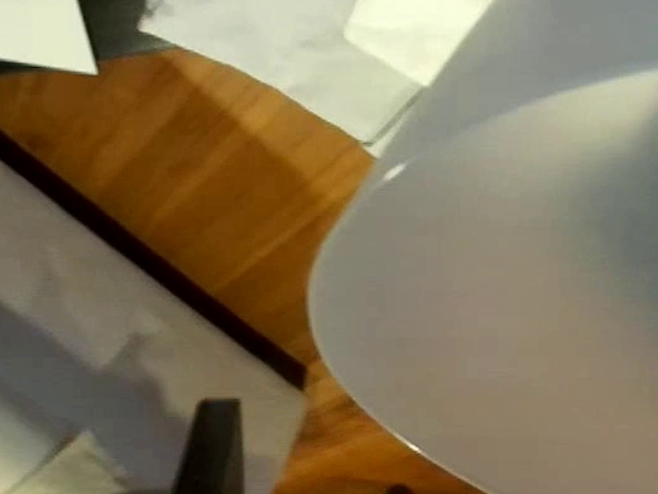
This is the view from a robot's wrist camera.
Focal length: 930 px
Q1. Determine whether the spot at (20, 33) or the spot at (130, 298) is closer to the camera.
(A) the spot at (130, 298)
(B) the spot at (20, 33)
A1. B

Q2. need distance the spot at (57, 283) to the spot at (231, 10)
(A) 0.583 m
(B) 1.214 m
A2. B

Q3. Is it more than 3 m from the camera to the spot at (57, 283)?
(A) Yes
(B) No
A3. B

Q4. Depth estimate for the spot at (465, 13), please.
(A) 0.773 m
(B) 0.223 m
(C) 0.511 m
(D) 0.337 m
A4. C

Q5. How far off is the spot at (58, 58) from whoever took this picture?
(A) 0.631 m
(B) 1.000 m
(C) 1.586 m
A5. B

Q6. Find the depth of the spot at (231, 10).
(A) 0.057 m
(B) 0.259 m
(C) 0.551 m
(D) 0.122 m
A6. C

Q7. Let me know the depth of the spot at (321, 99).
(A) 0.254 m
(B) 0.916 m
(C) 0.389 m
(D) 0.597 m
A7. D

